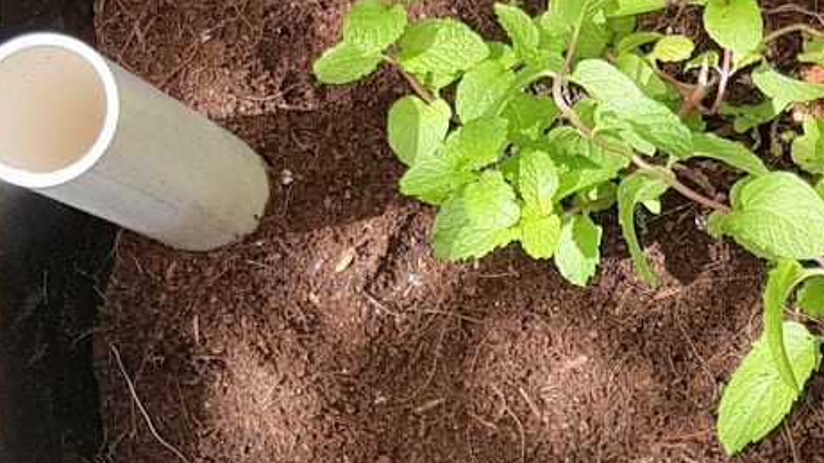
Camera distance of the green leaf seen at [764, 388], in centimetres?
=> 65.0 centimetres
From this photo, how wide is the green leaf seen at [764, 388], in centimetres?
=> 2.2 centimetres
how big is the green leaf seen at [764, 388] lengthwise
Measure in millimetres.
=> 46 millimetres
